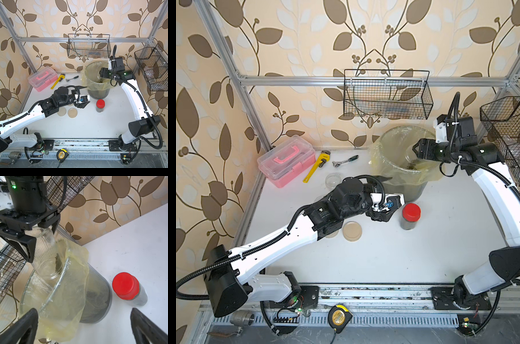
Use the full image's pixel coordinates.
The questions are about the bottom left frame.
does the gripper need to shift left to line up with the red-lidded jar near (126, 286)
No
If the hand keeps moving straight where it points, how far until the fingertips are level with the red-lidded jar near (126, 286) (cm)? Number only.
13.5
